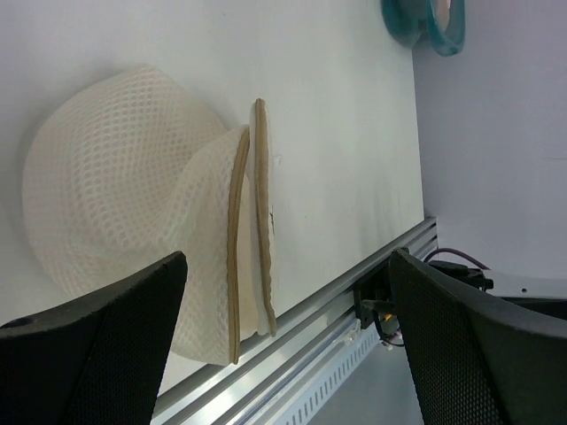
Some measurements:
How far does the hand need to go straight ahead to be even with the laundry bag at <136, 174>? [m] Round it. 0.09 metres
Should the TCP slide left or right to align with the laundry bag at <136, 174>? left
